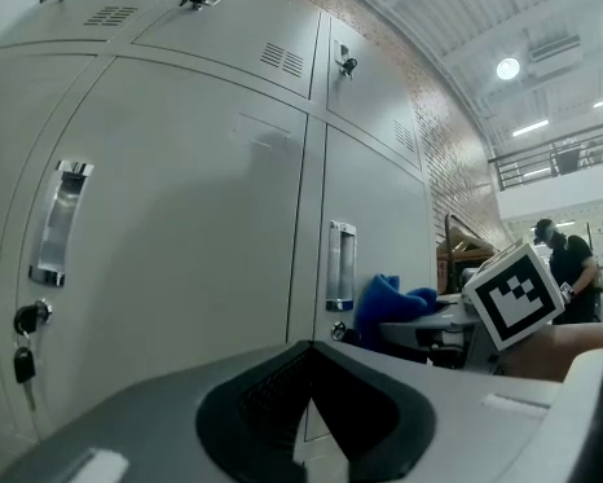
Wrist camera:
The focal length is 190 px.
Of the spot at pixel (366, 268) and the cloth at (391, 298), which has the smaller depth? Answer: The cloth at (391, 298).
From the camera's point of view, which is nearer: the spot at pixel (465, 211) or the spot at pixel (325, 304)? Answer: The spot at pixel (325, 304).
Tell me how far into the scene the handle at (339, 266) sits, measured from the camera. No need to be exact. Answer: 23cm.
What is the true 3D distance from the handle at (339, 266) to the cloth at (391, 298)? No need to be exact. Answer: 7cm.
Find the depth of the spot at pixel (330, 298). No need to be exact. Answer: 21cm.
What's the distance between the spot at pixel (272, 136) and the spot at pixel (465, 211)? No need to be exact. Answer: 280cm.
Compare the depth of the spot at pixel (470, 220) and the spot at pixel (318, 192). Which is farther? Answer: The spot at pixel (470, 220).
